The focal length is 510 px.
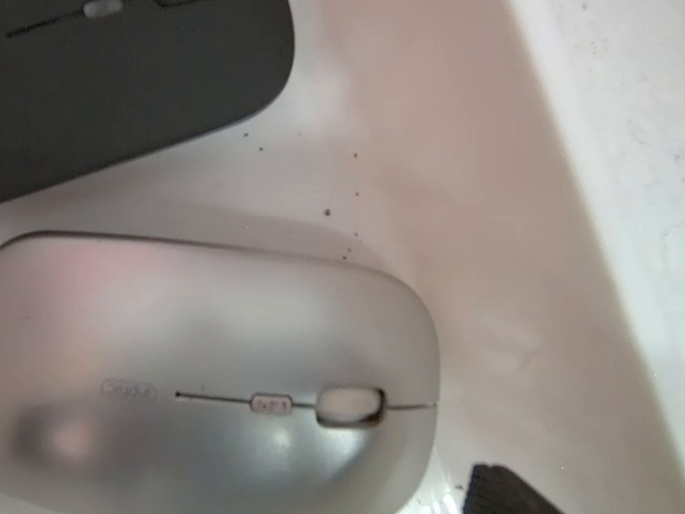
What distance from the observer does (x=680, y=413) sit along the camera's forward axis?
0.16 m

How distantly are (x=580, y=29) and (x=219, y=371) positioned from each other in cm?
13.0

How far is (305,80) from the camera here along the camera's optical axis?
131 millimetres

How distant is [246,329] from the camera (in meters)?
0.11

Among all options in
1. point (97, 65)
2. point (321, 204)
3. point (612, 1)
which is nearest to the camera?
point (97, 65)

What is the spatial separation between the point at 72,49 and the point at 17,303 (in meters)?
0.05

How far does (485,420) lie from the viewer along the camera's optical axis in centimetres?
14.9

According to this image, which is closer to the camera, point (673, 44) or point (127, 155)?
point (127, 155)

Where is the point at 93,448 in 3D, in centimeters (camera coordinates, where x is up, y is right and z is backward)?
(-3.7, -5.1, -10.0)

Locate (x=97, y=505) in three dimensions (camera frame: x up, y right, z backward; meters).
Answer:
(-0.048, -0.051, -0.101)

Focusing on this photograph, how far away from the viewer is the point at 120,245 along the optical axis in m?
0.10

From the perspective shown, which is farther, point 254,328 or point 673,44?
point 673,44

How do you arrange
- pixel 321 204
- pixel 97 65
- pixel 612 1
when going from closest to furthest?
pixel 97 65 → pixel 321 204 → pixel 612 1

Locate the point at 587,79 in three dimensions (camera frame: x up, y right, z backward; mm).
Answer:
(46, 64, -155)

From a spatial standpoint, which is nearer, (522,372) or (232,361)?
(232,361)

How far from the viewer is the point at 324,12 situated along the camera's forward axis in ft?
0.44

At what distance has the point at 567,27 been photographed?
153mm

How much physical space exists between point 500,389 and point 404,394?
0.131 feet

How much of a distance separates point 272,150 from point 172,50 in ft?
0.12

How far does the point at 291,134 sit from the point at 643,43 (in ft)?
0.33

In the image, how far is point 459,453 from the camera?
14.6 cm

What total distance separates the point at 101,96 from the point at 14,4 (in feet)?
0.09

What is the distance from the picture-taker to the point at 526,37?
0.490 ft
